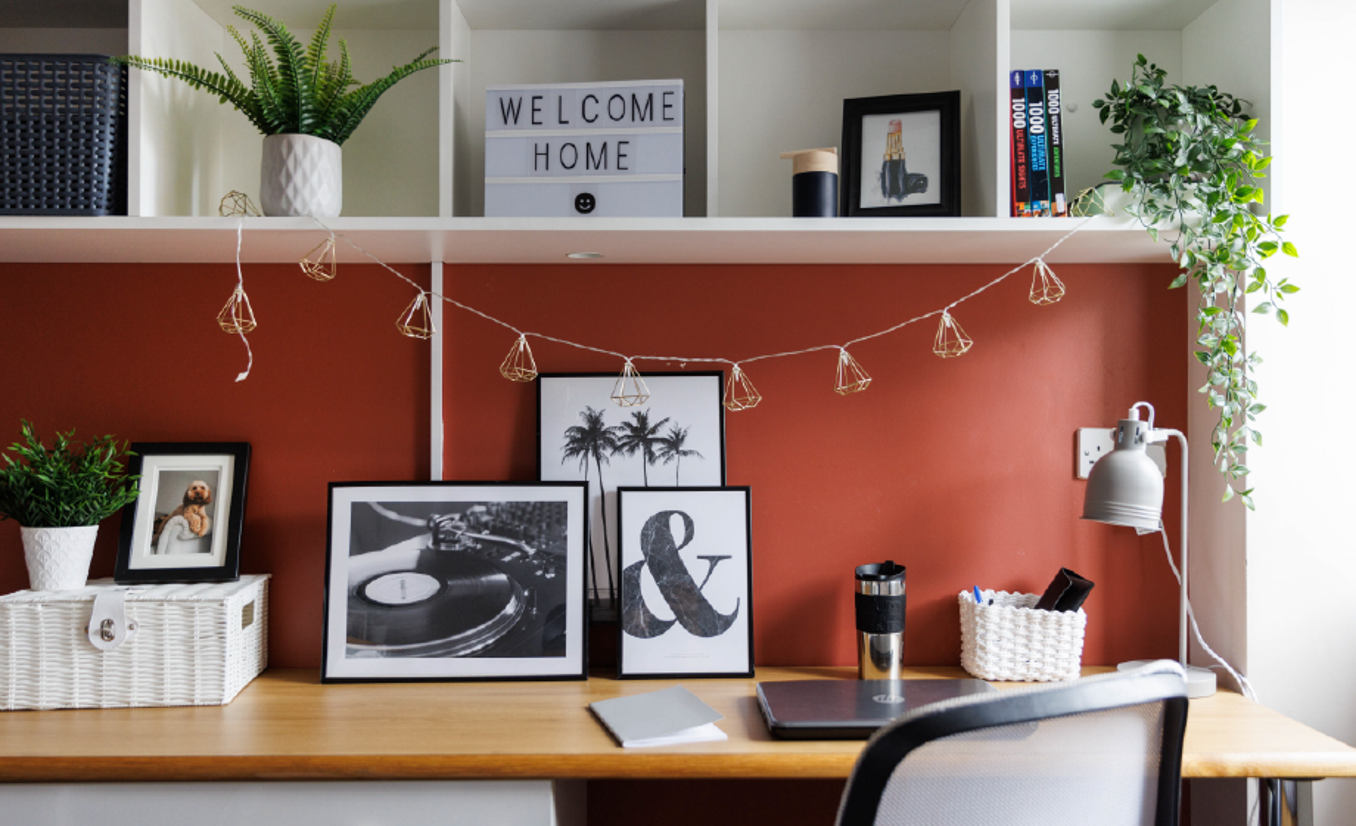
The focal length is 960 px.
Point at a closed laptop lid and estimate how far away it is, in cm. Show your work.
Location: (849, 704)
Edge pixels: (764, 713), (997, 689)
Size in pixels = sqrt((997 - 764)^2 + (713 - 689)^2) = 234 px
Real size: about 33.7 cm
Depth = focal length * real size / size in pixels = 960 * 33.7 / 234 = 138.3 cm
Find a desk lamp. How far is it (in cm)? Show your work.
Location: (1143, 511)
Edge pixels: (1122, 419), (1190, 696)
Size in pixels = sqrt((1190 - 1122)^2 + (696 - 419)^2) = 285 px
Real size: about 43.1 cm
Depth = focal length * real size / size in pixels = 960 * 43.1 / 285 = 145.2 cm
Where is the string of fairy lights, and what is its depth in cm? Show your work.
Location: (630, 375)
Edge pixels: (229, 304), (1060, 298)
Size in pixels = sqrt((1060 - 229)^2 + (304 - 298)^2) = 831 px
Real size: about 144.3 cm
Depth = focal length * real size / size in pixels = 960 * 144.3 / 831 = 166.7 cm
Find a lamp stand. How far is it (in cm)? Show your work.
Location: (1193, 671)
Edge pixels: (1175, 432), (1190, 698)
Size in pixels = sqrt((1190 - 1175)^2 + (698 - 432)^2) = 266 px
Real size: about 41.4 cm
Depth = focal length * real size / size in pixels = 960 * 41.4 / 266 = 149.4 cm
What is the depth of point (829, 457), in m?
1.691
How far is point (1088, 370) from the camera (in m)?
1.692
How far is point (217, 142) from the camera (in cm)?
162.9
